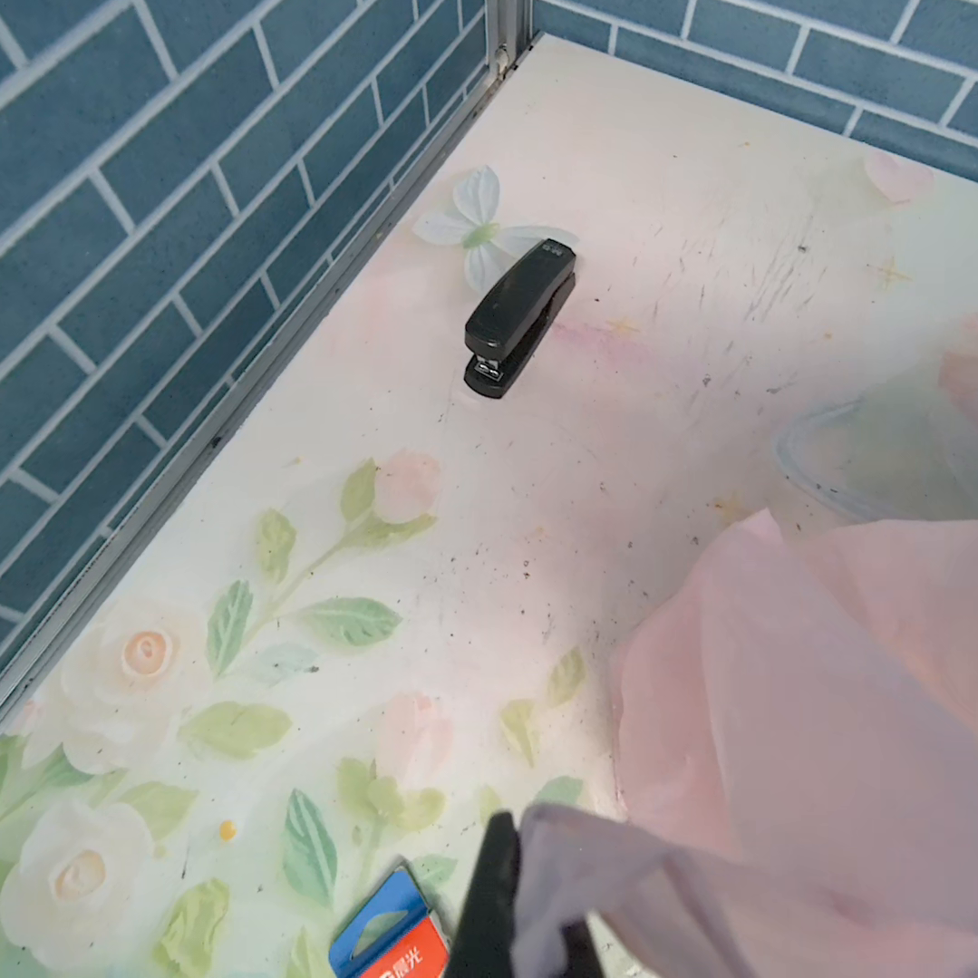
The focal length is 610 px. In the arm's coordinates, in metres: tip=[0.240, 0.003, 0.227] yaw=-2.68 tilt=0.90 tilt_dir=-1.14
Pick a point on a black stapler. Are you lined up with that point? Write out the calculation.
Black stapler: at (522, 318)
Spot straight below the gripper: (492, 807)
Offset right in the picture ≈ 0.015 m
Offset up in the picture ≈ 0.244 m
Picture right, in the arm's axes = (cos(yaw), sin(yaw)) = (cos(-2.68), sin(-2.68)) = (-0.895, -0.445)
Picture up, in the arm's axes = (-sin(yaw), cos(yaw)) = (0.445, -0.895)
Move = offset right × picture right + offset up × picture up = 0.015 × (-0.895, -0.445) + 0.244 × (0.445, -0.895) = (0.095, -0.225) m
New position = tip + move = (0.240, 0.003) + (0.095, -0.225) = (0.335, -0.222) m
Length of the move = √(0.095² + (-0.225)²) = 0.244 m
Lined up (within 0.02 m)? 0.244 ≥ 0.02, so no
